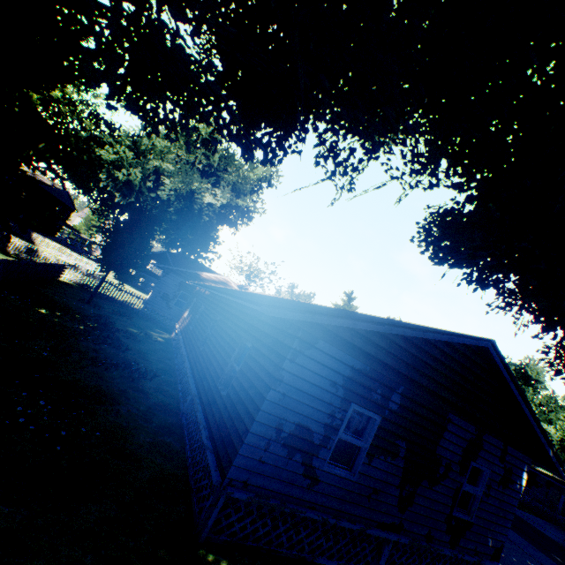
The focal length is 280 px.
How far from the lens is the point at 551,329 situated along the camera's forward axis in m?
16.8

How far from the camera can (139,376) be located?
11.5m

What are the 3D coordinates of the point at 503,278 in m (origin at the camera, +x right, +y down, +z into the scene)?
(16.90, -0.30, 21.59)

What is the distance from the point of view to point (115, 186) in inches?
1400

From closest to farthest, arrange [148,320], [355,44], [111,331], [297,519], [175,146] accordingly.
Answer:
[355,44] < [297,519] < [111,331] < [148,320] < [175,146]

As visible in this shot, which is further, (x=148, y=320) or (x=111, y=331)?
(x=148, y=320)

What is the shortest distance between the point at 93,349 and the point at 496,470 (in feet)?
50.3

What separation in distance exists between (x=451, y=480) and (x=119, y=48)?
13.3 metres

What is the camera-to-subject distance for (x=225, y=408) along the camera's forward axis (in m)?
7.23

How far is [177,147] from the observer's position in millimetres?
41781

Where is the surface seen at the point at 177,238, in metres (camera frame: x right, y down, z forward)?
(-15.44, -6.40, 41.34)

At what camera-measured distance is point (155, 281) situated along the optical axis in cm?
5378

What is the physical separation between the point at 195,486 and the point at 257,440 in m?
2.27

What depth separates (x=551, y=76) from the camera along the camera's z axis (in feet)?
21.3

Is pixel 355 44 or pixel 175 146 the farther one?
pixel 175 146

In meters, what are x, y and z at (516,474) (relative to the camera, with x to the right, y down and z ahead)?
(7.74, 6.34, 9.33)

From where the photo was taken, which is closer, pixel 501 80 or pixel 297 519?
pixel 297 519

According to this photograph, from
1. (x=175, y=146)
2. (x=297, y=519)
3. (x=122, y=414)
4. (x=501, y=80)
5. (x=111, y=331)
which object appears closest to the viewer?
(x=297, y=519)

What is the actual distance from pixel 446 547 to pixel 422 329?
6801 millimetres

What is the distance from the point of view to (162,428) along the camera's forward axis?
28.4 feet

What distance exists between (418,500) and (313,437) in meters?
4.08

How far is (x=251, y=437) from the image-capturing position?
5.73 metres

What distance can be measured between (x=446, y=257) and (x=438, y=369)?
9814 mm
